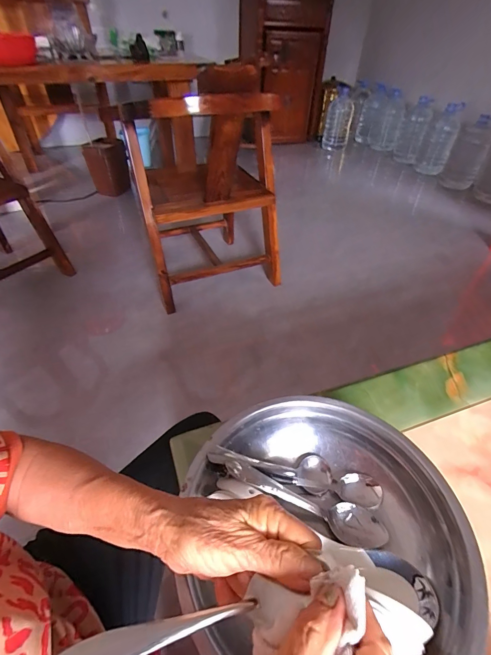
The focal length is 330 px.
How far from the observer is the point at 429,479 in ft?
1.081

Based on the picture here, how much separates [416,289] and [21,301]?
1.881 metres

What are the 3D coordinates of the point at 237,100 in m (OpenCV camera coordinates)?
(-0.021, -0.626, 0.906)

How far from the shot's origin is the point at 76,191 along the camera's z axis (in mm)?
2306

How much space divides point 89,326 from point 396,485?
154.4 centimetres

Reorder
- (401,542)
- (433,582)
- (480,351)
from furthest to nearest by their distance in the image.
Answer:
(480,351) → (401,542) → (433,582)

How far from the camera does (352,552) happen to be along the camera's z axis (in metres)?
0.322

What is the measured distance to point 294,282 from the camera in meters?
1.487

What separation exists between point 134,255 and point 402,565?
177.3 cm

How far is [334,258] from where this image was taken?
165.0 centimetres

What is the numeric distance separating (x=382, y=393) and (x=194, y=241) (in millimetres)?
1363

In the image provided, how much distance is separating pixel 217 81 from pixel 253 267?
0.730 m

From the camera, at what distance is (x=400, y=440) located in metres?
0.356

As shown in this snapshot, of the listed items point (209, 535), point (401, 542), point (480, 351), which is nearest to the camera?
point (209, 535)

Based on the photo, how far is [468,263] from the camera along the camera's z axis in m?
2.068

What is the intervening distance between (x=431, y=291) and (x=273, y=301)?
739 millimetres

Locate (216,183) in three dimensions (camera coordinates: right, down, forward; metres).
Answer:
(-0.102, -0.503, 1.145)

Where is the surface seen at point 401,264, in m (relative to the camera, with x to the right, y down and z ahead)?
(0.796, -0.322, 1.674)

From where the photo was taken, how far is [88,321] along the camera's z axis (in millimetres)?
1580

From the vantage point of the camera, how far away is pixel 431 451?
0.424 meters

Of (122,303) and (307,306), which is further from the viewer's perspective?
(122,303)

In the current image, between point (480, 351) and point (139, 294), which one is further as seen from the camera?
point (139, 294)

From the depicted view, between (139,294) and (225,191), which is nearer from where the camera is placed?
(225,191)
